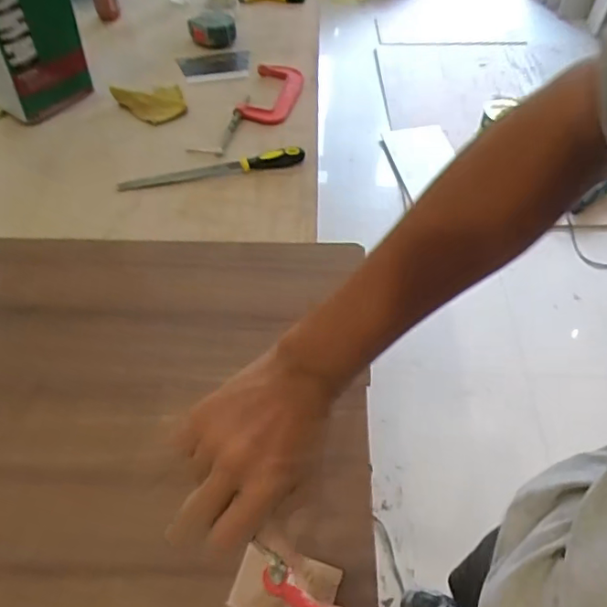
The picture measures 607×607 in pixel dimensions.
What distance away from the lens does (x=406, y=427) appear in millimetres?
1437

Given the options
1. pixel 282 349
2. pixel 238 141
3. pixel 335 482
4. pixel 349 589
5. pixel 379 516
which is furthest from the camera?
pixel 379 516

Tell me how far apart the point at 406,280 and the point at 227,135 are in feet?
2.095

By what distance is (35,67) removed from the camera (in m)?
0.946

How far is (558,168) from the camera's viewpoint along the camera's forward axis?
12.87 inches

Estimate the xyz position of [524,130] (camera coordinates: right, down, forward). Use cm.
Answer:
(13.2, -10.4, 32.3)

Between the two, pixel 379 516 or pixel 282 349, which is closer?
pixel 282 349

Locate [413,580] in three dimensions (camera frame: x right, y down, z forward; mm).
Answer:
(241, 607, 1183)

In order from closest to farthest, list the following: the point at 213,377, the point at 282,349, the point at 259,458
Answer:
1. the point at 259,458
2. the point at 282,349
3. the point at 213,377

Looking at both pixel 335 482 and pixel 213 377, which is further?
pixel 213 377

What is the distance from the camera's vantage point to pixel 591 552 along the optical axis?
0.341 metres

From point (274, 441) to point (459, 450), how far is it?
3.838 ft

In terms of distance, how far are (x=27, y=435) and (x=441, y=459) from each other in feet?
3.497

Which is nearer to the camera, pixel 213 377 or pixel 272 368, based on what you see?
pixel 272 368

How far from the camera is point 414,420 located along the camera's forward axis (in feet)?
4.741

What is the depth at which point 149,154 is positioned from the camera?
929mm

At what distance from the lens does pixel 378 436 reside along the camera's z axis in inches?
55.89

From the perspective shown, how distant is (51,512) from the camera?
54.1 cm

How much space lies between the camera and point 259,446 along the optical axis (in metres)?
0.340

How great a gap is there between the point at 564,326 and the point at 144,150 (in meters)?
1.427

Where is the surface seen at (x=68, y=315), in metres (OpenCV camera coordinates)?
(-0.301, 0.016, 0.690)

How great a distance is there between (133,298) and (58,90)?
0.532 m

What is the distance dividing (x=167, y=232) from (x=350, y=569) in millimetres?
535
